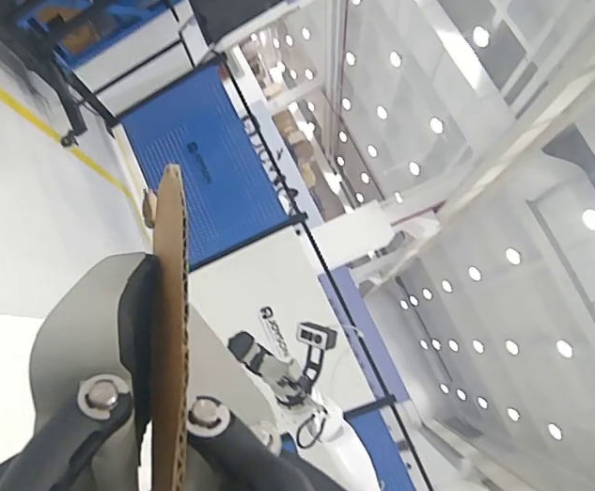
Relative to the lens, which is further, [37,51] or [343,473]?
[37,51]

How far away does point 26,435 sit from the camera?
14.48 inches

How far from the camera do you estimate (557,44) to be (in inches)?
165.39

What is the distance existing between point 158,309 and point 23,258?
179.5 centimetres

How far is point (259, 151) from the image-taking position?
3718 millimetres

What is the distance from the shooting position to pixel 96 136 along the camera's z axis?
3280 millimetres

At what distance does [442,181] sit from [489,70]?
1.285 m

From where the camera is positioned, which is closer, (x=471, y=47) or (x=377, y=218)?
(x=471, y=47)

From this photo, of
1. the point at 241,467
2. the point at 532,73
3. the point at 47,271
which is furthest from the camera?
the point at 532,73

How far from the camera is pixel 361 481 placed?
82.4cm

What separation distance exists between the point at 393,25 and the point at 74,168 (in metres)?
3.942

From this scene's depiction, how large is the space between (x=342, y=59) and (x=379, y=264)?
2.664 m

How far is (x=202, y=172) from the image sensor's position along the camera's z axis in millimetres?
3704

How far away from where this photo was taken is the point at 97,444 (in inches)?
2.84

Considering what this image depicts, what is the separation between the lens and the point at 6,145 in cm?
184.0

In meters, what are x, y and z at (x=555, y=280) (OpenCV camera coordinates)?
(2.584, 0.383, 5.423)

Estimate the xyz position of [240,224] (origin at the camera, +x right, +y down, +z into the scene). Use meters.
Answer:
(-0.439, -0.169, 3.603)

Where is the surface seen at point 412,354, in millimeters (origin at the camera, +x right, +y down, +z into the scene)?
(1692, 1644, 7372)

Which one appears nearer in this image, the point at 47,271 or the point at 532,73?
the point at 47,271

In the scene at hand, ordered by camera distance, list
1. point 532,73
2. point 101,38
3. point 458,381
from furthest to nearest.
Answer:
point 458,381
point 532,73
point 101,38

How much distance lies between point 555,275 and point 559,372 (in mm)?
1364

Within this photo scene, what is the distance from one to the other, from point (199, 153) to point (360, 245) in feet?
7.703

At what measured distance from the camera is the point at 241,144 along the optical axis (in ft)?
12.206
